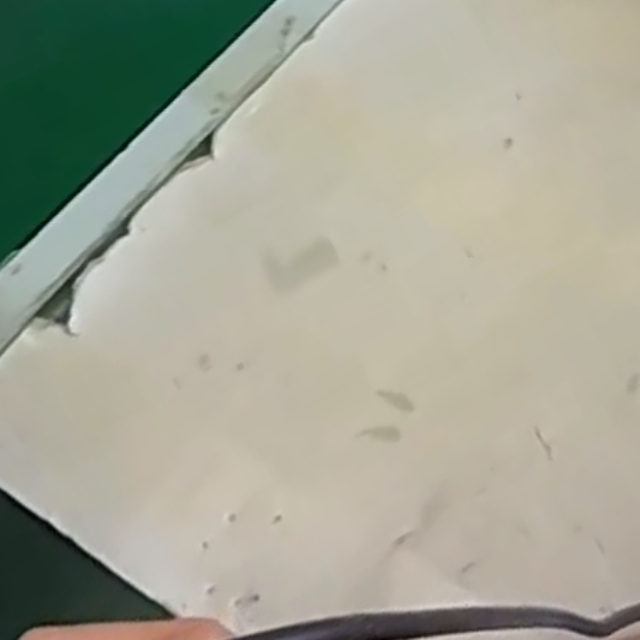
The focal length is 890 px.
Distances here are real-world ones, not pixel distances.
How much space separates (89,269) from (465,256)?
218 mm

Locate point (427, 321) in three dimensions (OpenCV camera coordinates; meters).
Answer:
(0.061, 0.000, 0.503)

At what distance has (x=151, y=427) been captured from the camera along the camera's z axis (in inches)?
19.53

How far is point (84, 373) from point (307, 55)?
249 mm

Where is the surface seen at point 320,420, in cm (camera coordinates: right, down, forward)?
(0.2, 5.1, 48.9)

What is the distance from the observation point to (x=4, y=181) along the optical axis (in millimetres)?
1709

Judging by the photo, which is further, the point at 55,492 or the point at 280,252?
the point at 280,252

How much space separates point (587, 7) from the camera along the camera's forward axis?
1.980ft

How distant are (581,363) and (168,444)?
0.723 ft

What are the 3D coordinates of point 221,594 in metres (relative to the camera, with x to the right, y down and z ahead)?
(-0.044, 0.127, 0.458)

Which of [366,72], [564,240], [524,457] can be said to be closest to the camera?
[524,457]

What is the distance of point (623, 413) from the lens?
0.459 m

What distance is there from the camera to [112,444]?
1.623ft

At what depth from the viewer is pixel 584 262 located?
50.4 centimetres

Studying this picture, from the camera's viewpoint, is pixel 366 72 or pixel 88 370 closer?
pixel 88 370

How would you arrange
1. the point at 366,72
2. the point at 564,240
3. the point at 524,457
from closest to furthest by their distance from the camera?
the point at 524,457, the point at 564,240, the point at 366,72

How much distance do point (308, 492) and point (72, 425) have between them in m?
0.131

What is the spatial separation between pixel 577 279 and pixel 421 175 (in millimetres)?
119

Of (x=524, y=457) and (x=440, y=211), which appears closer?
(x=524, y=457)

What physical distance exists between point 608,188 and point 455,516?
0.218 metres

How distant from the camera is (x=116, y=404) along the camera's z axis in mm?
505

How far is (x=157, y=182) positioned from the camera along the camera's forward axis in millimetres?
572

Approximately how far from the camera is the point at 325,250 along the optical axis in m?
0.534
